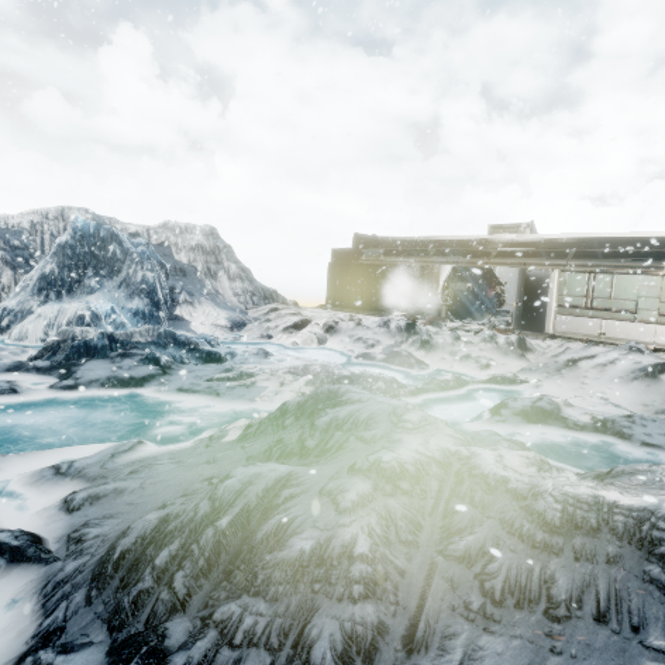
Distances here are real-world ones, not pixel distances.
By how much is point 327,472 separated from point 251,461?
1706mm

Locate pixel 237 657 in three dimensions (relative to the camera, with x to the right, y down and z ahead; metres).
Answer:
(-0.60, 2.11, 3.03)

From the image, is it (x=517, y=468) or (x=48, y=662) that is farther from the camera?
(x=517, y=468)

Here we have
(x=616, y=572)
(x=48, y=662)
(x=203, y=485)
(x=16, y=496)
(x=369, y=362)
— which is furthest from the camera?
(x=369, y=362)

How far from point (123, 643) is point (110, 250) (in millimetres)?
23651

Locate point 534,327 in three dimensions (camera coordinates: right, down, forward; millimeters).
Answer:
(8769, -204, 18721)

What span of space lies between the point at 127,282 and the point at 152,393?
44.2 ft

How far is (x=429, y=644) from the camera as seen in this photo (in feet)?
9.53

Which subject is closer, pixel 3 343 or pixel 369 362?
pixel 369 362

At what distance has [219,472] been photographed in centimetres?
586

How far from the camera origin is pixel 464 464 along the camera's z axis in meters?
4.37

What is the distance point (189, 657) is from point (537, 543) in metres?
2.53

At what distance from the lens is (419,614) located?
311 centimetres

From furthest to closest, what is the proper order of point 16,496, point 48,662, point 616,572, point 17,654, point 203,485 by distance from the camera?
point 16,496 > point 203,485 > point 17,654 > point 48,662 > point 616,572

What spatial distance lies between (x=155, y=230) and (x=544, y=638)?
2927 cm

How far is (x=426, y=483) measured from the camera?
4.11 metres

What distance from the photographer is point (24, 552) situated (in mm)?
4908

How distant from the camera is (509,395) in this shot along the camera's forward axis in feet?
41.8

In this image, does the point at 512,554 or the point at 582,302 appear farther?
the point at 582,302

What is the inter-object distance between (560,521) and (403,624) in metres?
1.38

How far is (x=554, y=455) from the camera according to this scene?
8475 millimetres

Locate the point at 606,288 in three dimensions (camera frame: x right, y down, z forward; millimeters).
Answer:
(10556, -1698, 16377)

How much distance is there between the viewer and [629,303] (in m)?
15.8
